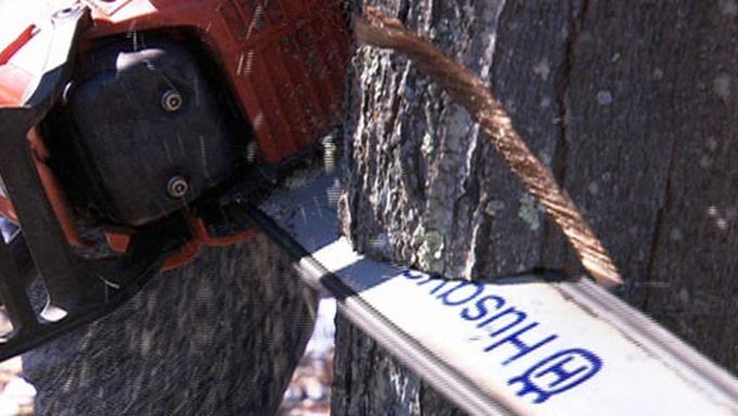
[request] How far does the camera sit from the husqvarna logo at column 513, row 338, in centimeters?
[reply] 109.3
